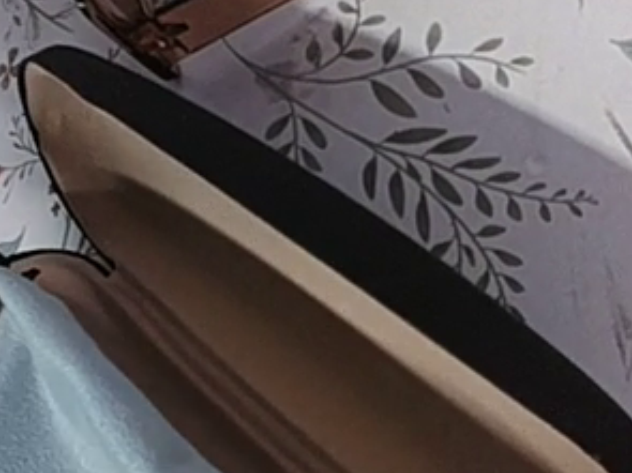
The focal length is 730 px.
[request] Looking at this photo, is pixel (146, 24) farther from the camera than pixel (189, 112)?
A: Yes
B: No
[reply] A
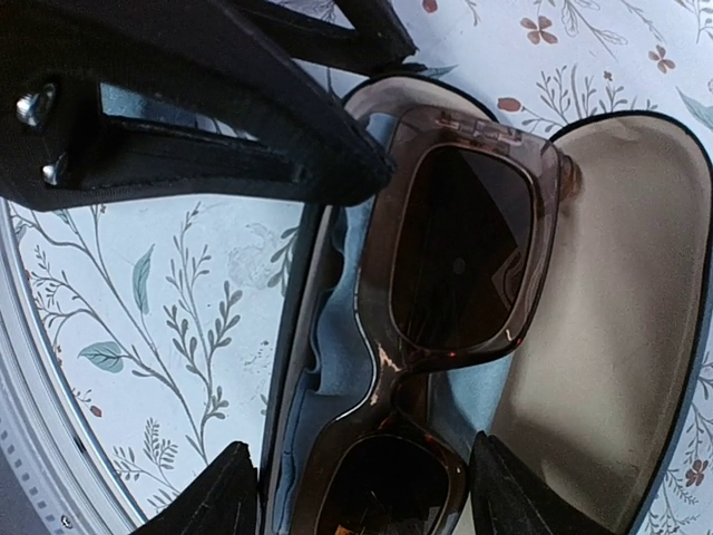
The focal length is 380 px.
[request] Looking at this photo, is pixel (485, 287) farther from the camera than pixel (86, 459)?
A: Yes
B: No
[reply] B
